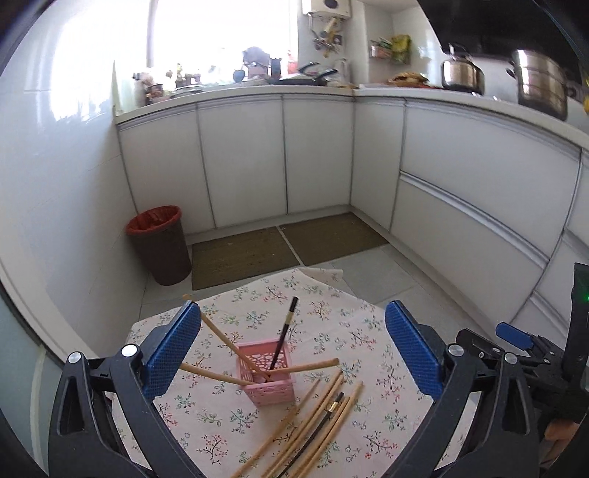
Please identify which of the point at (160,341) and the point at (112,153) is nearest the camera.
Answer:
The point at (160,341)
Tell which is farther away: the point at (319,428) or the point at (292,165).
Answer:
The point at (292,165)
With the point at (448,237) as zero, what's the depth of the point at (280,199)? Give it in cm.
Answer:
48.6 cm
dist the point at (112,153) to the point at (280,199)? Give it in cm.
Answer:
88.7 cm
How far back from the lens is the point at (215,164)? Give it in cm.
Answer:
97.9 cm
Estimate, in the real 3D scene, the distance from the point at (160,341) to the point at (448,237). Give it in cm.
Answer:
90.3 cm
